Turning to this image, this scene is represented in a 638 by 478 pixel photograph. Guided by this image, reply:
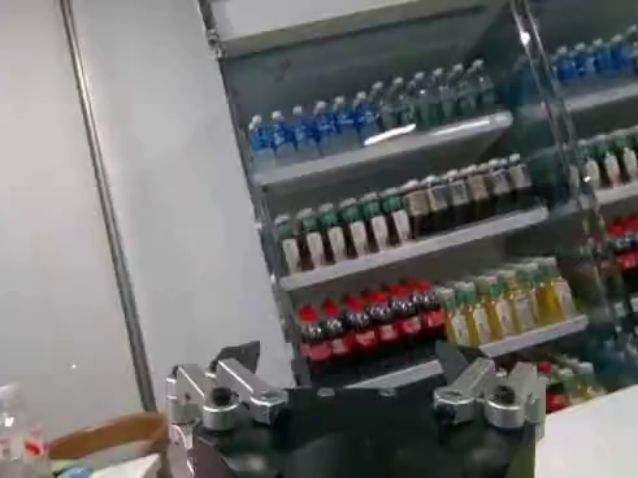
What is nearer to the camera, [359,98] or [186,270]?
[359,98]

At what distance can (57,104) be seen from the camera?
194.0 centimetres

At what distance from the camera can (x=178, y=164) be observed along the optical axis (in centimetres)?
191.0

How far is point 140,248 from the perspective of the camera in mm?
1847

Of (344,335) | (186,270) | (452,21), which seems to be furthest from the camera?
(186,270)

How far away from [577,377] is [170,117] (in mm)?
1874

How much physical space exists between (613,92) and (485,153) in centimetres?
46.0

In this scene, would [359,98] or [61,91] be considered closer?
[359,98]

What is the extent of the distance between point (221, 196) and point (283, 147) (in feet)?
1.893

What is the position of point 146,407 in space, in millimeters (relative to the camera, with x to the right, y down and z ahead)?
(-706, 688, 1742)

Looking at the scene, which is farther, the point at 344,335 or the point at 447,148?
the point at 447,148

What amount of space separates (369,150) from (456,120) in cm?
33.5

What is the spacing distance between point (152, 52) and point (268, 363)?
4.937 ft

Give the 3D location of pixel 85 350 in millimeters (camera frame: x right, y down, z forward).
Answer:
(-973, 462, 1776)

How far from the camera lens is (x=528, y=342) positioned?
50.43 inches

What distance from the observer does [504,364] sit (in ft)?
4.645

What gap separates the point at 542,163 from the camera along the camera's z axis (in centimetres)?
136.7

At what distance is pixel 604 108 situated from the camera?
153.5 cm

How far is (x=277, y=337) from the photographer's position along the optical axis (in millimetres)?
1797

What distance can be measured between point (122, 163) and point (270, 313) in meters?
0.933

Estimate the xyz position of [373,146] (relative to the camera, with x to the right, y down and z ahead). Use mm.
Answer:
(179, -304, 1407)

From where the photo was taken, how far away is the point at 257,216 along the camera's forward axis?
3.978 ft

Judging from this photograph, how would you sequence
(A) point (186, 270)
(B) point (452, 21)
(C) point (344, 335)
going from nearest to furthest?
(C) point (344, 335) → (B) point (452, 21) → (A) point (186, 270)
